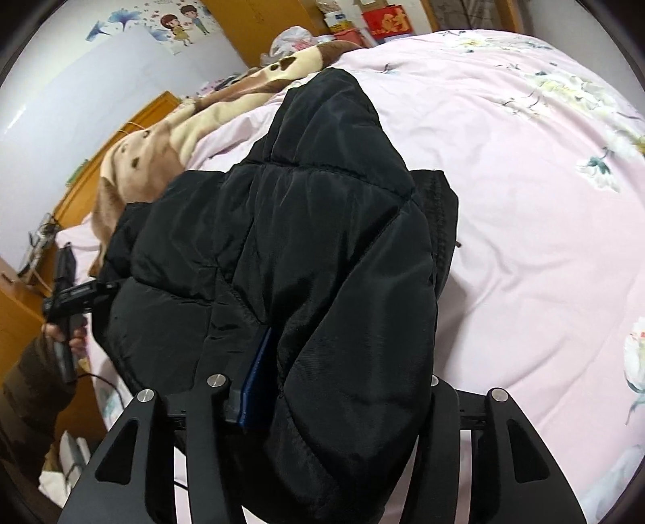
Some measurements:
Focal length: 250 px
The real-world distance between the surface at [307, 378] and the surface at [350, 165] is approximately 9.0 cm.
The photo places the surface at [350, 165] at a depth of 10.5 cm.
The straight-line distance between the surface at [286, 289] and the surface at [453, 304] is 12.6 cm.
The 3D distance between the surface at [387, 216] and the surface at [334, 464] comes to 9.0 cm.
